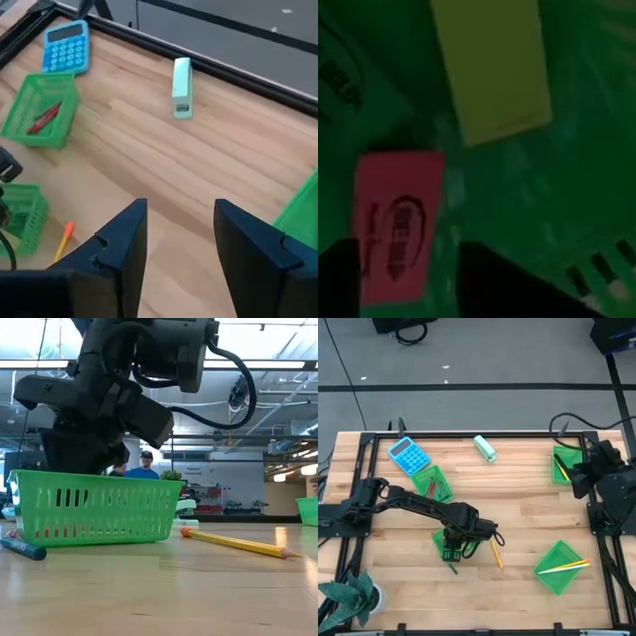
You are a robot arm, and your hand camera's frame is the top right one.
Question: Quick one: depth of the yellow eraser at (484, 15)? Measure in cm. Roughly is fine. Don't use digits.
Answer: eleven centimetres

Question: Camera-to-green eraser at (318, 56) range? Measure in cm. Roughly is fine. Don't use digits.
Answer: eleven centimetres

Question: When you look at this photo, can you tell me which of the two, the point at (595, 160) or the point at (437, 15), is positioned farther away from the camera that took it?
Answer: the point at (595, 160)

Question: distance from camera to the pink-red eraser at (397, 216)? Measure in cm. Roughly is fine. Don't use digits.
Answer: twelve centimetres

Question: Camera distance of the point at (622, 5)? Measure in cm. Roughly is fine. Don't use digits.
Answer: ten centimetres

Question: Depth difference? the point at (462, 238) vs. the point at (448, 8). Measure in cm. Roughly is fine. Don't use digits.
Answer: four centimetres

